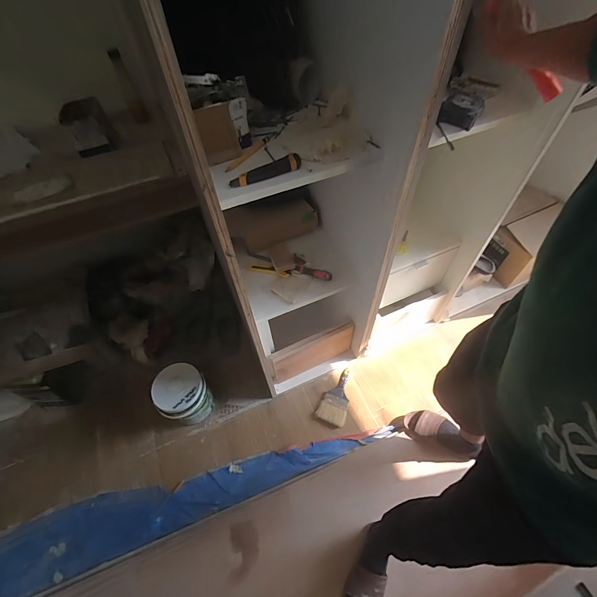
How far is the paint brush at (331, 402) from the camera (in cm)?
126.1
